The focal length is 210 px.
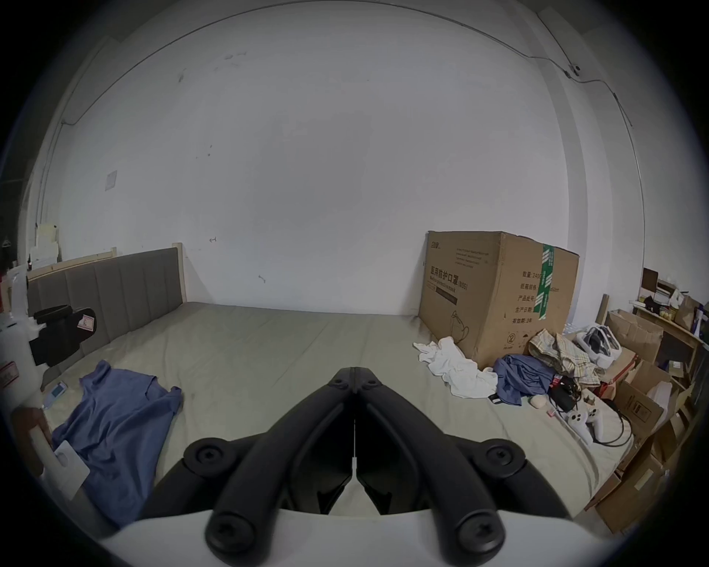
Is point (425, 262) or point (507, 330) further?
point (425, 262)

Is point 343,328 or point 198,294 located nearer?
point 343,328

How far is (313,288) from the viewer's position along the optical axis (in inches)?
46.07

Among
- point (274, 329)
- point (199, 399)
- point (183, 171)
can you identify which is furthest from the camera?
point (183, 171)

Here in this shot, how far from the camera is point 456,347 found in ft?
2.332

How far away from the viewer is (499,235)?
1.751ft

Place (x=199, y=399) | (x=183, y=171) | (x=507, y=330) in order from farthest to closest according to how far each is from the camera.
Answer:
1. (x=183, y=171)
2. (x=507, y=330)
3. (x=199, y=399)

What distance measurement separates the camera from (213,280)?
1125mm

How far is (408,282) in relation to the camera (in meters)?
1.192

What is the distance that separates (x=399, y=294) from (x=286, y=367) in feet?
2.550

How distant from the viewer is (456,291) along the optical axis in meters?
0.799

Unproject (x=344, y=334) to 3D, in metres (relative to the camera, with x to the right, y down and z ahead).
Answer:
(-0.043, 0.221, 0.908)

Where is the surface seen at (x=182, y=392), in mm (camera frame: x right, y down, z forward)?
(-480, 303, 408)

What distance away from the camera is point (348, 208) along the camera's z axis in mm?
1081

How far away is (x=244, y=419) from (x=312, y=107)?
4.788ft

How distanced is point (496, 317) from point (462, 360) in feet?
0.611

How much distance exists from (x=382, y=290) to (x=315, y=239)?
0.470m

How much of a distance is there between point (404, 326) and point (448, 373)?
0.452 meters

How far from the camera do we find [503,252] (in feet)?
1.763

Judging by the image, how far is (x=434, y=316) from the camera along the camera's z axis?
99.1cm

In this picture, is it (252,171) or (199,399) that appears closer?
(199,399)

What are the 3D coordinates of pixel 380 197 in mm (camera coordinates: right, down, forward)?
(145, -473, 1075)

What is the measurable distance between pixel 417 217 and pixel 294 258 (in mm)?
726
